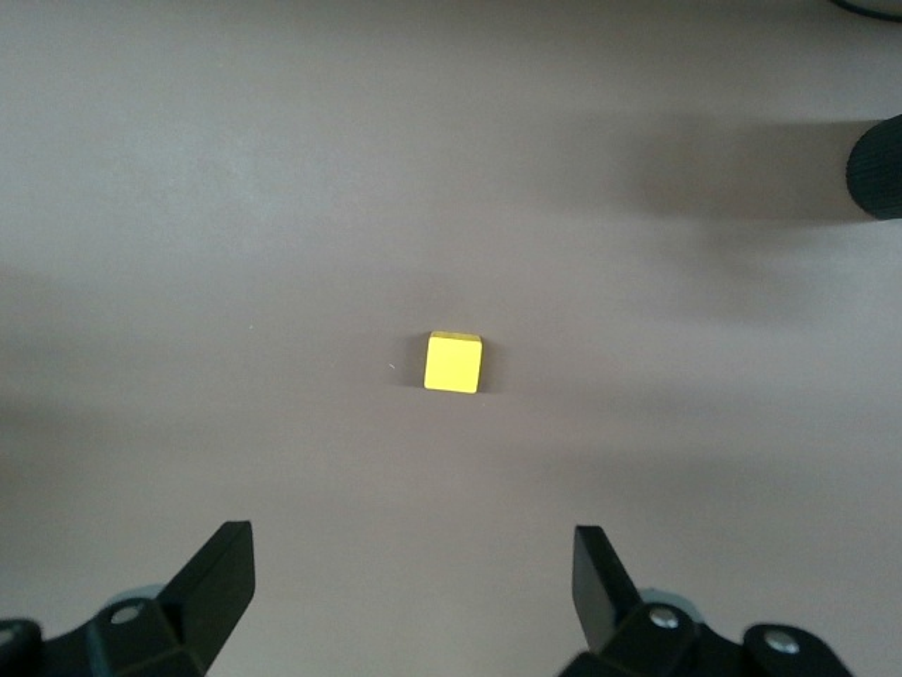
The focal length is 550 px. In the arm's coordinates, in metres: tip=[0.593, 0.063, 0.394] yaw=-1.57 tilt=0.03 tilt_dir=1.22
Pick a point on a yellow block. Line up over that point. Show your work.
Yellow block: pixel (455, 353)
Where the gripper would land: (448, 365)
Gap right in the image ≈ 0.007 m
Gap up in the image ≈ 0.012 m
Image right, in the arm's axes = (cos(yaw), sin(yaw)) = (cos(-1.57), sin(-1.57)) = (0.001, -1.000)
Image up, in the arm's axes = (-sin(yaw), cos(yaw)) = (1.000, 0.001)
Move = gap right × image right + gap up × image up = 0.007 × (0.001, -1.000) + 0.012 × (1.000, 0.001) = (0.012, -0.007) m
Goal = tip + move = (0.593, 0.063) + (0.012, -0.007) = (0.605, 0.056) m
Distance to move = √(0.012² + (-0.007)²) = 0.014 m
Already lined up (within 0.02 m)? 0.014 < 0.02, so yes
